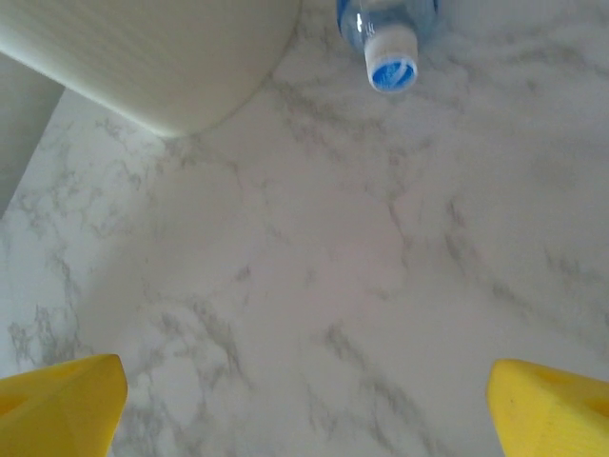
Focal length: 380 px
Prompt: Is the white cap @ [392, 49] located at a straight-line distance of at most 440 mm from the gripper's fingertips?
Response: Yes

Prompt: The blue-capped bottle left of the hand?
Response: No

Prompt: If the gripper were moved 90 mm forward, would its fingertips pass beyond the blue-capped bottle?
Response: No

